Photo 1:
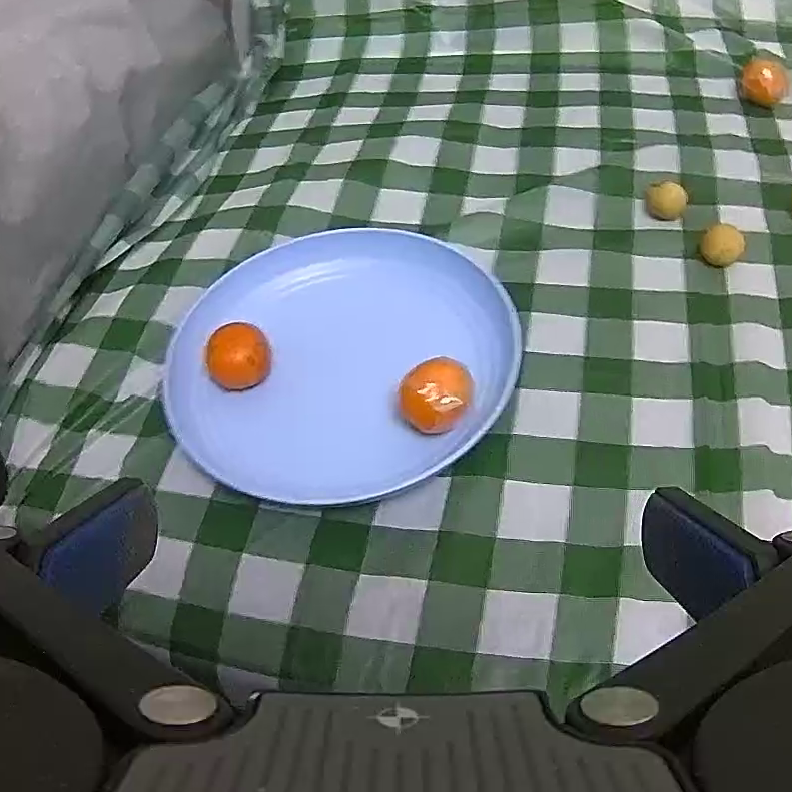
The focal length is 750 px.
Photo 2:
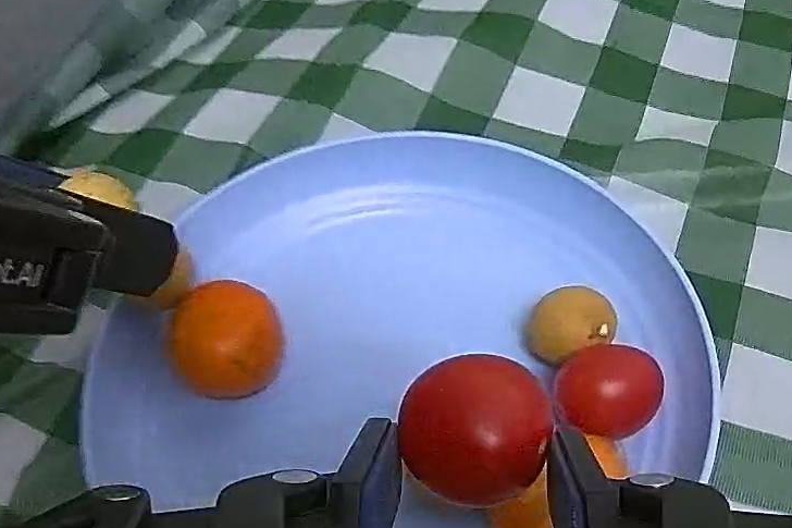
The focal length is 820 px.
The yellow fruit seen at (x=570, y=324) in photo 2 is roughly 0.8 inches across.
